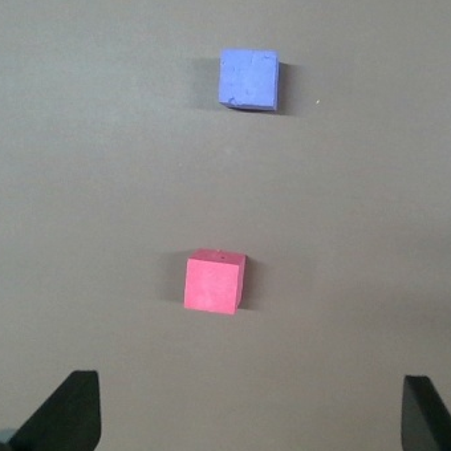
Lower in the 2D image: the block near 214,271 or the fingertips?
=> the fingertips
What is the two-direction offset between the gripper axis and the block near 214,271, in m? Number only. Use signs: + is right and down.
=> (-0.070, 0.045)
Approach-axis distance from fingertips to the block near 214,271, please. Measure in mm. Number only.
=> 422
